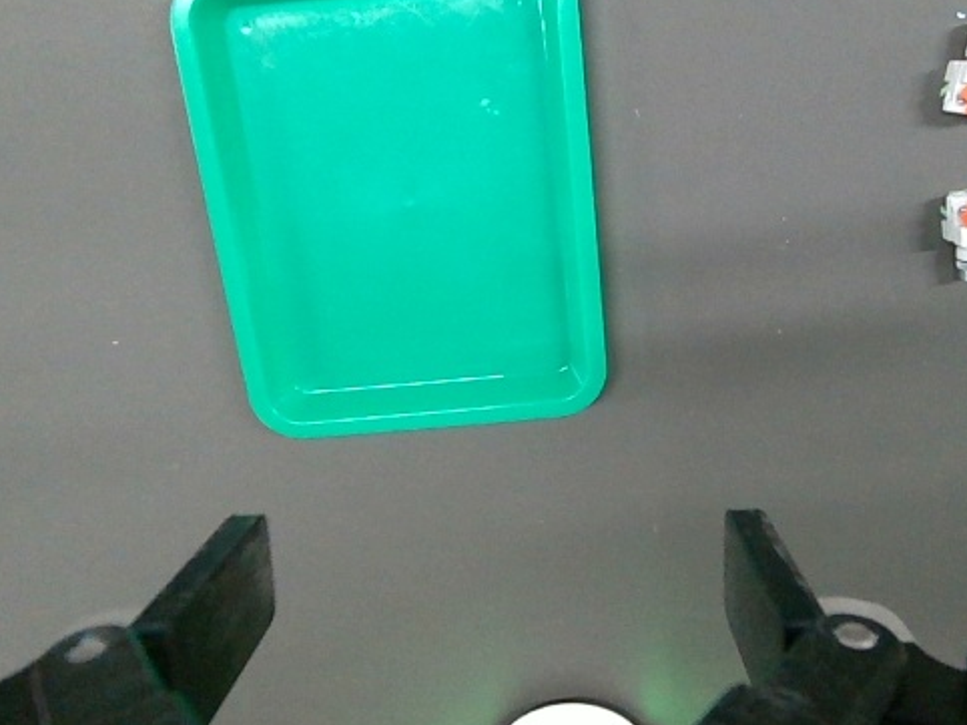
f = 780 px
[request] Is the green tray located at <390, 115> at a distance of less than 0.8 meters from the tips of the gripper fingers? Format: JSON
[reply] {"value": true}
